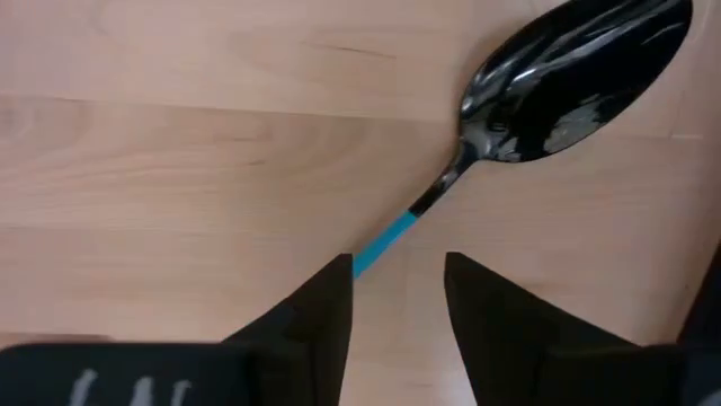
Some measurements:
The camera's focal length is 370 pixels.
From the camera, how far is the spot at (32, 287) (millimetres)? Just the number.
146
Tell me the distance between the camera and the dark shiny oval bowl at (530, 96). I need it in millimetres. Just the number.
107
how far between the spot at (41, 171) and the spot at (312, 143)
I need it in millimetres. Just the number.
99
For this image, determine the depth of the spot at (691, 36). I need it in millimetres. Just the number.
121
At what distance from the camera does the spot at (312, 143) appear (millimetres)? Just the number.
130
